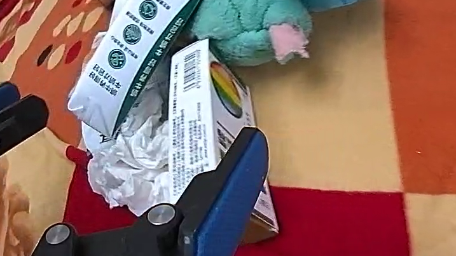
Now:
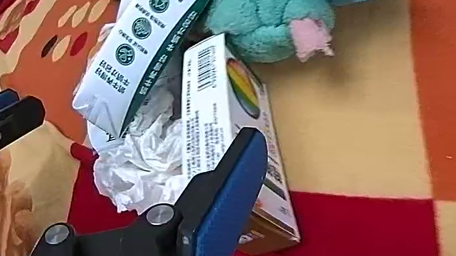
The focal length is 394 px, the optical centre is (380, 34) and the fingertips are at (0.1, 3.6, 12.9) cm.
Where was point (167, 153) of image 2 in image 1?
[156, 152]
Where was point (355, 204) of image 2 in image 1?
[331, 197]
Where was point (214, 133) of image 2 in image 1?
[197, 129]
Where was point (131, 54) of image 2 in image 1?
[122, 58]
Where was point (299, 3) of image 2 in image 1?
[278, 9]
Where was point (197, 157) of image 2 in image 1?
[182, 151]
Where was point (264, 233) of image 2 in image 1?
[249, 226]
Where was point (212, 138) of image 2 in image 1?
[196, 134]
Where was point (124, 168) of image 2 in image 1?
[116, 167]
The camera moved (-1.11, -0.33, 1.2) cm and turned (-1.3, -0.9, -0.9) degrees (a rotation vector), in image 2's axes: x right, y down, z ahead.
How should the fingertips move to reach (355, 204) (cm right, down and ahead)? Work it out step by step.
In image 1: (331, 197)
Lens distortion: too large to triangulate
Depth ≈ 17.2 cm
Right of the camera ≈ -1.2 cm
Down from the camera ≈ 8.0 cm
Offset = (right, down, depth) - fingertips = (-1.2, 8.0, 17.2) - (0.1, 3.6, 12.9) = (-1.3, 4.4, 4.3) cm
Between the fingers? no
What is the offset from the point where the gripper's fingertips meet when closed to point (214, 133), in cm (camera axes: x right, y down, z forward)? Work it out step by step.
In image 1: (197, 129)
Lens distortion: too large to triangulate
Depth ≈ 15.2 cm
Right of the camera ≈ -7.0 cm
Down from the camera ≈ 4.2 cm
Offset = (right, down, depth) - fingertips = (-7.0, 4.2, 15.2) - (0.1, 3.6, 12.9) = (-7.1, 0.6, 2.3) cm
Between the fingers? no
